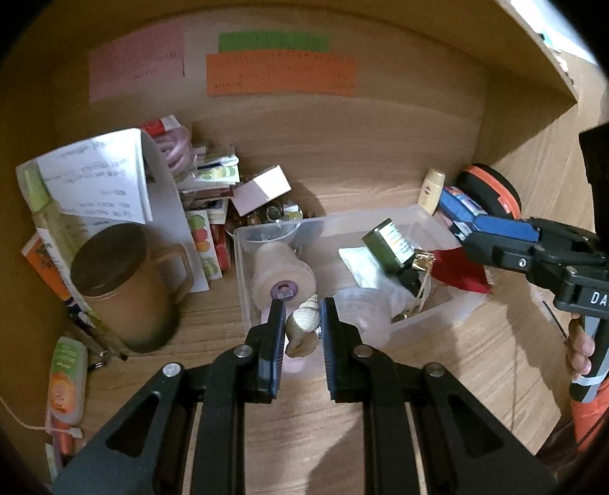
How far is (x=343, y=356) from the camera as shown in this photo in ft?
0.25

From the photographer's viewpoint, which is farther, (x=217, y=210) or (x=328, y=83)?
(x=328, y=83)

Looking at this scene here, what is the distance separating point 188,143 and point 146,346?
0.698ft

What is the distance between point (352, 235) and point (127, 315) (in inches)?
10.59

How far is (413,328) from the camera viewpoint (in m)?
0.19

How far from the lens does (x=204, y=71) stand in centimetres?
20.7

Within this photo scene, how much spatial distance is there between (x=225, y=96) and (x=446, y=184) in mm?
442

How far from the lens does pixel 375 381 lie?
0.198ft

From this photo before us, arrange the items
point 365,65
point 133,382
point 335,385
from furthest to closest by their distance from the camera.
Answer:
1. point 365,65
2. point 133,382
3. point 335,385

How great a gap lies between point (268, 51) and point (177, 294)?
30.5 centimetres

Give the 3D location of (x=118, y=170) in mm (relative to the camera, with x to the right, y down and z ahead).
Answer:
(-123, -52, 115)

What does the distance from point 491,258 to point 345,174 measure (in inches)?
11.27

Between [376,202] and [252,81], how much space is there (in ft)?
0.95

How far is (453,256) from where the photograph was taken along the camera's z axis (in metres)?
0.21

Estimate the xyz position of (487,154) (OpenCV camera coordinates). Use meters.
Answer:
(0.378, -0.196, 0.354)

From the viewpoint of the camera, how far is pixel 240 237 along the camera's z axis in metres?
0.25

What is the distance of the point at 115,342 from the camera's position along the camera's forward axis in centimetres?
19.3

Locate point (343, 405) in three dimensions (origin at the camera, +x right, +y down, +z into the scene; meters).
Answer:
(0.035, 0.142, 0.177)

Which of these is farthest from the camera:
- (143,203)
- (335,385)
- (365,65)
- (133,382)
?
(365,65)

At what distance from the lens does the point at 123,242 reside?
0.547ft

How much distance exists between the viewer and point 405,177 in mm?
391

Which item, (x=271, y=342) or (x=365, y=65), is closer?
(x=271, y=342)

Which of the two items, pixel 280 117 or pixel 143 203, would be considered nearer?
pixel 143 203
